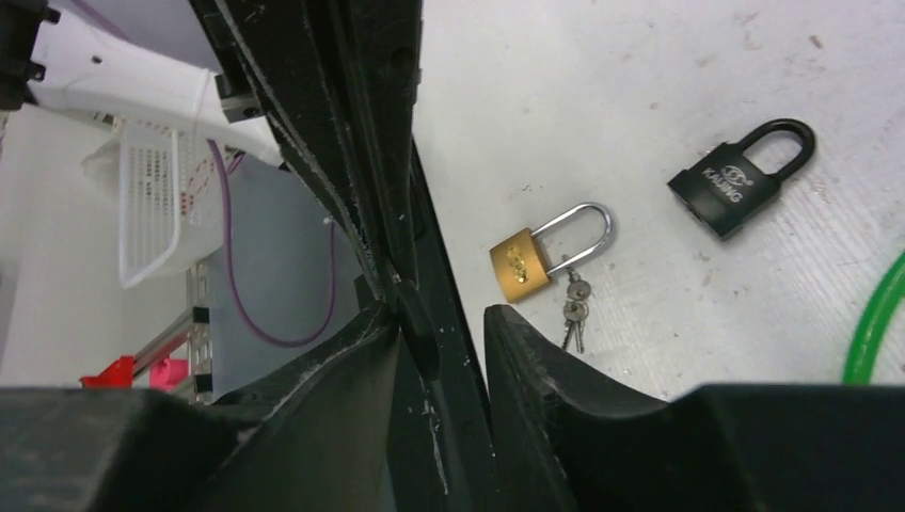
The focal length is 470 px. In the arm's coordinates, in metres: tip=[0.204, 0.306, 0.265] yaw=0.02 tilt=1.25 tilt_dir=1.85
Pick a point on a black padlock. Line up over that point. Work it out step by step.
Black padlock: at (724, 189)
Spot straight below the gripper: (439, 311)
Error right in the image ≈ 0.063 m
Error up in the image ≈ 0.108 m
Image right, in the arm's axes = (cos(yaw), sin(yaw)) = (cos(0.02), sin(0.02)) = (1.000, 0.020)
Image up, in the arm's axes = (-sin(yaw), cos(yaw)) = (-0.020, 1.000)
Move = error right · image right + error up · image up = 0.063 · (1.000, 0.020) + 0.108 · (-0.020, 1.000) = (0.061, 0.109) m
New position = tip + move = (0.204, 0.306) + (0.061, 0.109) = (0.265, 0.415) m
Length of the move = √(0.061² + 0.109²) = 0.125 m
Lined up before moving (within 0.02 m)? 0.125 ≥ 0.02, so no
